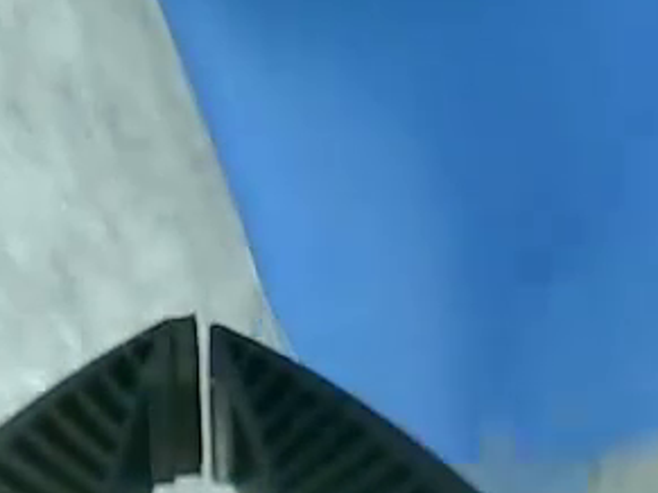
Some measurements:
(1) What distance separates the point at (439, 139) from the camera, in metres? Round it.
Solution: It's roughly 0.20 m from the lens.
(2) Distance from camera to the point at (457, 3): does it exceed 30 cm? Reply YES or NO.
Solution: NO.
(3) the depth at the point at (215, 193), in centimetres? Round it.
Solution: Looks like 21 cm.
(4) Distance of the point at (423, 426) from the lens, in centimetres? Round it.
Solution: About 23 cm.
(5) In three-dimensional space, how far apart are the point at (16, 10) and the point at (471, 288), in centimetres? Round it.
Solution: Roughly 11 cm.
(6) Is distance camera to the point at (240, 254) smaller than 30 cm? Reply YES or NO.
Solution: YES.
